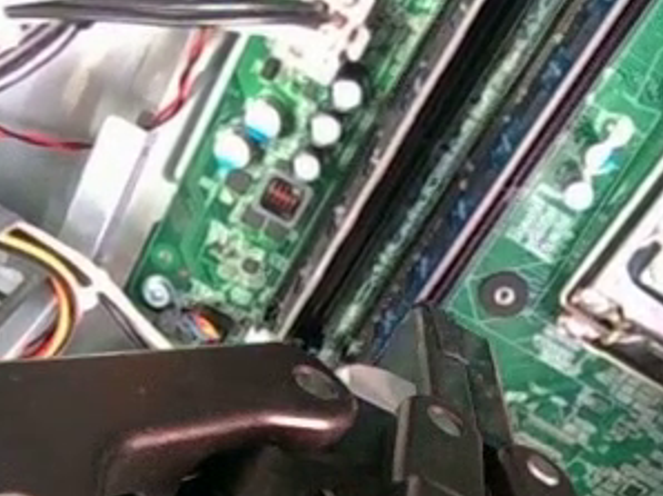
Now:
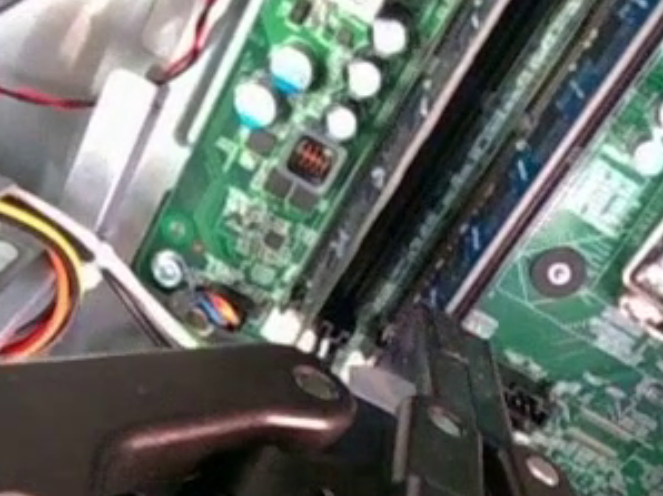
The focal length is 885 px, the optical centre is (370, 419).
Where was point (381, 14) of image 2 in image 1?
[339, 75]
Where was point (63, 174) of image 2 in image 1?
[63, 207]
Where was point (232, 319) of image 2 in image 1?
[213, 336]
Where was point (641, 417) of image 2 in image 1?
[582, 422]
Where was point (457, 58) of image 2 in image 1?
[401, 115]
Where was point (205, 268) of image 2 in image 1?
[190, 290]
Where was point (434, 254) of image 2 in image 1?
[391, 279]
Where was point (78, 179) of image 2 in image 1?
[77, 212]
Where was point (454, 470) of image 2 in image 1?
on the gripper
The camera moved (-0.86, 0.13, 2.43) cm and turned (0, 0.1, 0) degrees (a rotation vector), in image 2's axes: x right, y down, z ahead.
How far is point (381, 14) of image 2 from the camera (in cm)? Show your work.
In image 1: (339, 75)
Lens distortion: small
Without the rotation = (339, 75) rotated by (0, -0.1, 0) degrees = (337, 75)
Disparity in y = 75 − 14 = 61 px
Pixels from centre = 75 − 419 = -344 px
Depth = (focal length × move down − pixels from centre × move ahead) ÷ disparity = (885 × 0.13 − (-344) × 2.43) ÷ 61 = (115.05 − (-835.92)) ÷ 61 = 950.97 ÷ 61 = 15.6 cm
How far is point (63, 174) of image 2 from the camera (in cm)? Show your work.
In image 1: (63, 207)
Lens distortion: small
Without the rotation = (63, 207) rotated by (0, -0.1, 0) degrees = (61, 207)
Disparity in y = 207 − 174 = 33 px
Pixels from centre = 207 − 419 = -212 px
Depth = (focal length × move down − pixels from centre × move ahead) ÷ disparity = (885 × 0.13 − (-212) × 2.43) ÷ 33 = (115.05 − (-515.16)) ÷ 33 = 630.21 ÷ 33 = 19.1 cm
